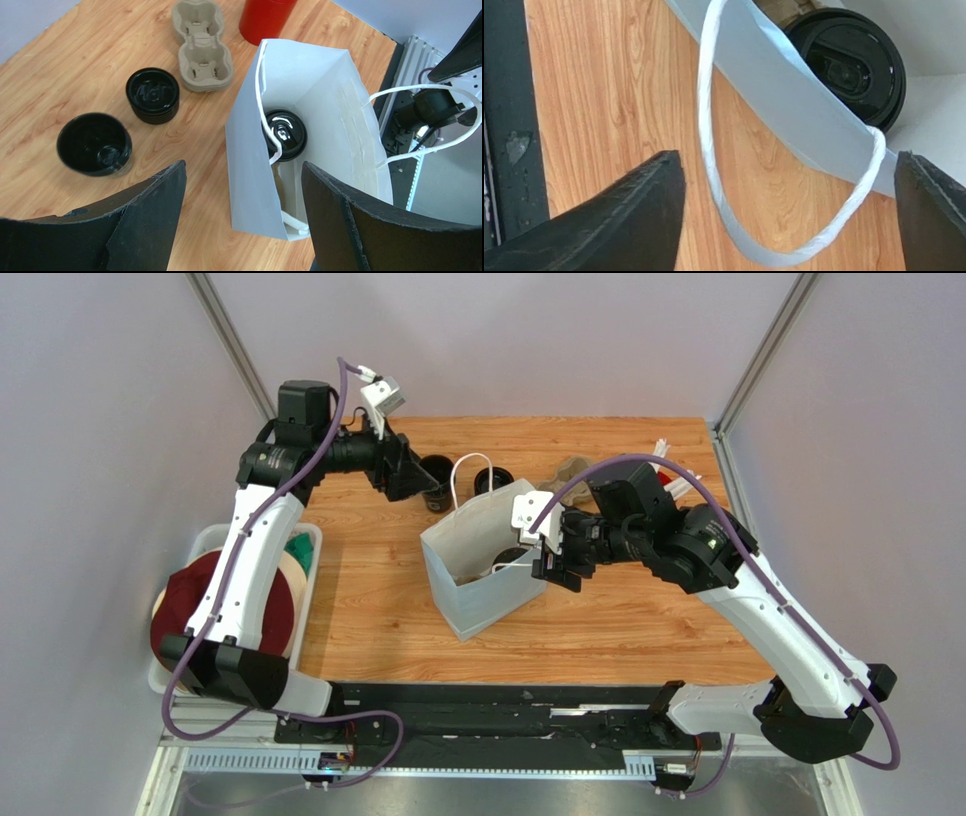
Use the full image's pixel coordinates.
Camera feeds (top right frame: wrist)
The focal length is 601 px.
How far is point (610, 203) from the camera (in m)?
0.106
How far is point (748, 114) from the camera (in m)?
0.472
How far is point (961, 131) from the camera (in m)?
0.328
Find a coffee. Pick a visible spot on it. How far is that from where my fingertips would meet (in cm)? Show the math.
Where the fingertips would meet: at (789, 165), depth ≈ 14.9 cm
Coffee: at (848, 63), depth ≈ 37.8 cm
Ahead = object depth - fingertip depth = 37.8 - 14.9 = 22.9 cm
Right of the fingertips ≈ 3.6 cm
Down from the fingertips ≈ -3.8 cm
Straight-line distance = √(ahead² + right² + down²) = √(22.9² + 3.6² + (-3.8)²) = 23.5 cm
